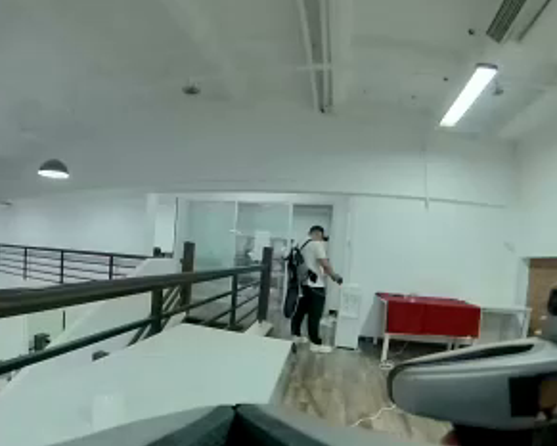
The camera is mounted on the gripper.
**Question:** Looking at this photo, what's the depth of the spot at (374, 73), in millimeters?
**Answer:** 3697 mm or so.

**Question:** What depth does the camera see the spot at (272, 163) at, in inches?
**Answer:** Looks like 184.5 in.

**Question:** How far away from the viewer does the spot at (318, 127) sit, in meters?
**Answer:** The depth is 4.664 m.

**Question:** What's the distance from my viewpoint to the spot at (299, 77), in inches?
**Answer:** I'd estimate 159.8 in.

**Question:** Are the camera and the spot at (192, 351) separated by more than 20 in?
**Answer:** yep

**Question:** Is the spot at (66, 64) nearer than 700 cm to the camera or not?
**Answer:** yep

